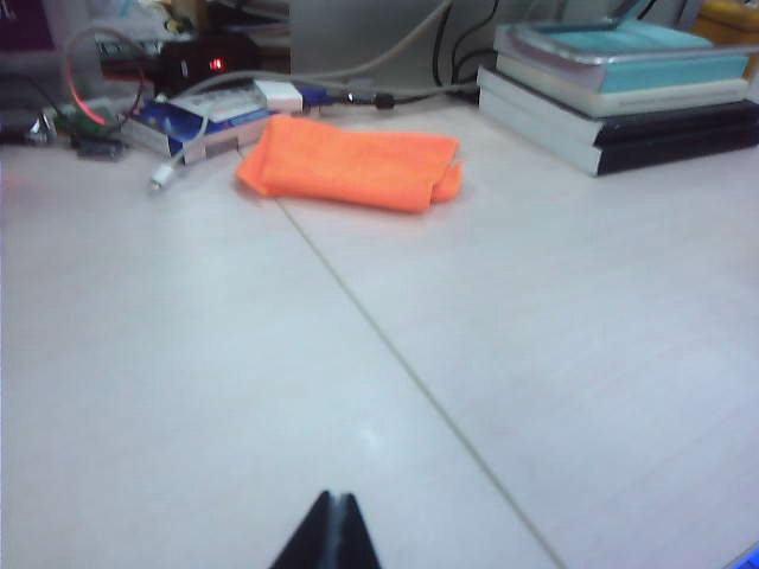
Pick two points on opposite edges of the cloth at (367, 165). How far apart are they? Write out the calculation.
Physical size ~ 19.7 cm
Opposite edges: (249, 153), (460, 175)
Size in the image = sqrt((460 - 249)**2 + (175 - 153)**2) = 212 px
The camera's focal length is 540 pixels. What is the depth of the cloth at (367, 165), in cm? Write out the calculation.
Depth = focal length * physical size / size in the image = 540 * 19.7 / 212 = 50.2 cm
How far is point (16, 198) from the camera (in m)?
0.431
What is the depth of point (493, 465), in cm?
27.0
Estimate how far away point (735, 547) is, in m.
0.246
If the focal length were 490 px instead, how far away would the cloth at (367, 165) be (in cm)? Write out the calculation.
Depth = focal length * physical size / size in the image = 490 * 19.7 / 212 = 45.5 cm
